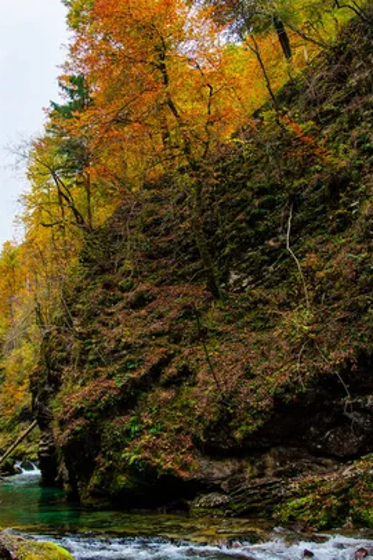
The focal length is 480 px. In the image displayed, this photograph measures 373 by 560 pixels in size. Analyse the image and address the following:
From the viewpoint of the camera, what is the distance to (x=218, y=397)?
11.1 m

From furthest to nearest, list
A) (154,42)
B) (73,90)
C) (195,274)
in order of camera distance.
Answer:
(73,90) > (195,274) > (154,42)

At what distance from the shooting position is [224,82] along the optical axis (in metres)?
12.6

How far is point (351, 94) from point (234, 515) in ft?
38.1

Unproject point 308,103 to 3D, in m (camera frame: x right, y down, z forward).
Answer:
(3.91, -5.69, 15.54)

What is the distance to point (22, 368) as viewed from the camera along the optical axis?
27.1 m

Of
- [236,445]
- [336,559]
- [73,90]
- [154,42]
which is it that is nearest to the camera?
[336,559]

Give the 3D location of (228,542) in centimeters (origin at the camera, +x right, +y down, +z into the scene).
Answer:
(68, 428, 805)

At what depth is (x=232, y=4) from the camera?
1621cm

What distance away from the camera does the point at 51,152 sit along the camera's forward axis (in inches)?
783

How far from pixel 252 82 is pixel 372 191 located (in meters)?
10.4

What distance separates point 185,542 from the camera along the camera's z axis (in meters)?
8.34

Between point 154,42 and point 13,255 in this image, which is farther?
point 13,255

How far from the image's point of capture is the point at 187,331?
1340 cm

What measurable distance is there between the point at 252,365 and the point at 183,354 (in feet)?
7.58

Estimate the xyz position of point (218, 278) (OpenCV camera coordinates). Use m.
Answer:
(0.93, -0.05, 14.10)

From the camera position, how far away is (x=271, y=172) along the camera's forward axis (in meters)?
14.9

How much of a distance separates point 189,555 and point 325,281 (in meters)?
6.31

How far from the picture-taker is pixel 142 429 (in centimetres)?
1191

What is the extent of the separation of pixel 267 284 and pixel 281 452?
4340mm

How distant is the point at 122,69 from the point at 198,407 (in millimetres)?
9165

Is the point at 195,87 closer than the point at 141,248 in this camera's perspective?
Yes

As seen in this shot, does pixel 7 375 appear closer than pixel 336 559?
No
